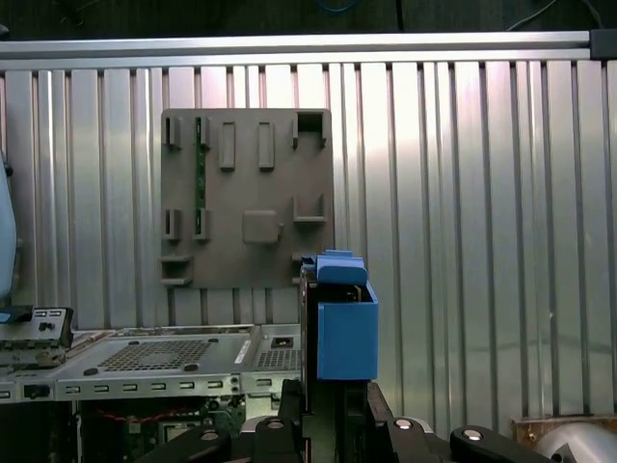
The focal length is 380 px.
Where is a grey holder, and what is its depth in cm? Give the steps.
Position in the image: (247, 178)
Edges: (247, 109), (247, 286)
Span in pixels = 286 − 109 = 177 px
Real span ≈ 21.2 cm
Depth = focal length × real span / span in pixels = 380 × 21.2 / 177 = 45.5 cm
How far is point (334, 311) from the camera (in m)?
0.123
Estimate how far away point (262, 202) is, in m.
0.455
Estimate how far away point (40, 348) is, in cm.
33.7
